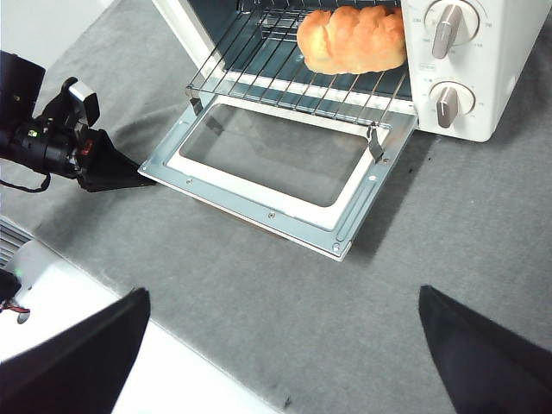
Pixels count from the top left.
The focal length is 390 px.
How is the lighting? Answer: The scene is brightly lit, with an overexposed white area at the lower left.
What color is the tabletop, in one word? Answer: Gray
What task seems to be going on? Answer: A robot seems to be opening or closing the door of a toaster oven with bread inside.
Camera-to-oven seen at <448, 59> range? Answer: 11.6 inches.
